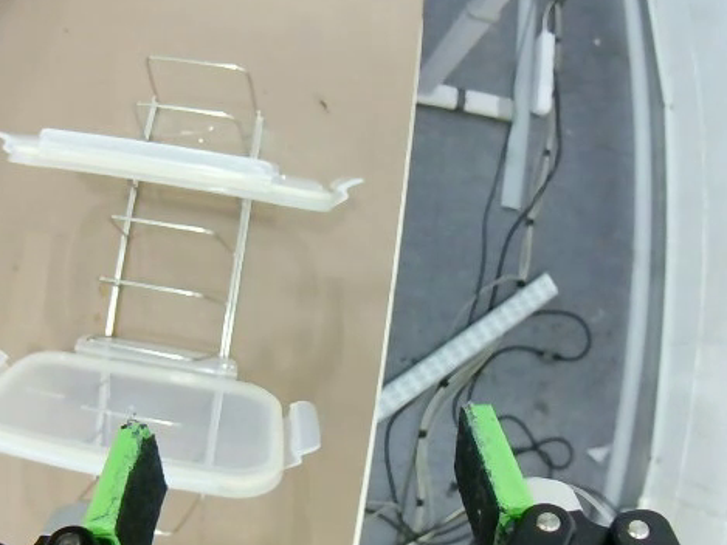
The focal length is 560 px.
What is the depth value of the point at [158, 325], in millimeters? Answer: 410
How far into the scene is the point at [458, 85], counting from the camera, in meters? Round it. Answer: 1.41
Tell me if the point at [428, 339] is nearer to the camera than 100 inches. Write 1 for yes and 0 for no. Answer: 1
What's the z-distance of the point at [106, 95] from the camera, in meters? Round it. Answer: 0.43
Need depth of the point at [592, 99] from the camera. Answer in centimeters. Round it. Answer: 150
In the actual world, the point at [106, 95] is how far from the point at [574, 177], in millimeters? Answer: 1300
